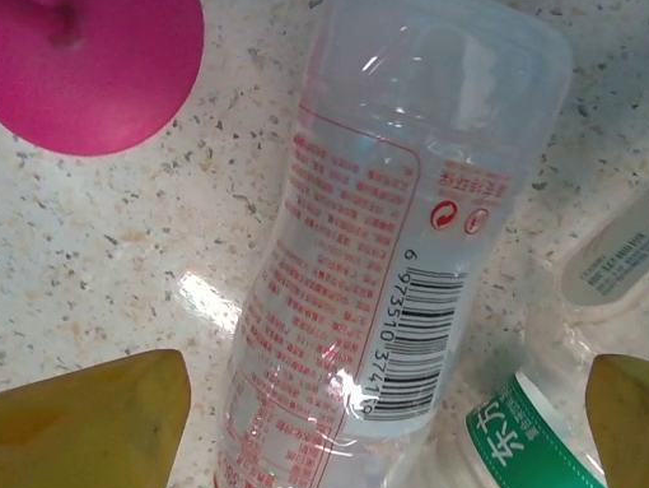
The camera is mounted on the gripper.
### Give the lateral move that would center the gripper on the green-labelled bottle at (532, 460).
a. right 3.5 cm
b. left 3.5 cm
a.

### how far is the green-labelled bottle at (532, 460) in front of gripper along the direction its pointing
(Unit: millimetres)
10 mm

